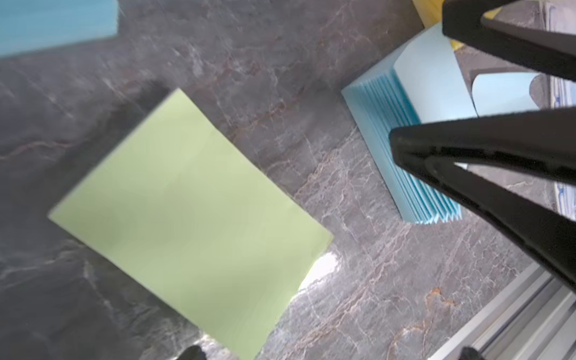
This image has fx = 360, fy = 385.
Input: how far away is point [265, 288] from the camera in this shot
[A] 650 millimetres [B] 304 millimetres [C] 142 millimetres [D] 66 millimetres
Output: [C]
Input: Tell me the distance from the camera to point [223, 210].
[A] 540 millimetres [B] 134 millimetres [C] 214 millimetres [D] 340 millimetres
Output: [B]
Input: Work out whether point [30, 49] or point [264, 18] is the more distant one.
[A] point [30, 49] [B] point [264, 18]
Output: [B]
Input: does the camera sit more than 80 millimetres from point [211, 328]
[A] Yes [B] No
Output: [A]
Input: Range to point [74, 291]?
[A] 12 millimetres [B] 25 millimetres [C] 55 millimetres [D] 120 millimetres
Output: [D]
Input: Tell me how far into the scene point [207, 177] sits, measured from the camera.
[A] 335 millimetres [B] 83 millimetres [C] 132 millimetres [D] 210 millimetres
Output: [C]
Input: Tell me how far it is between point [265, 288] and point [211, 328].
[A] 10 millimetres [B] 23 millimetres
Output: [B]
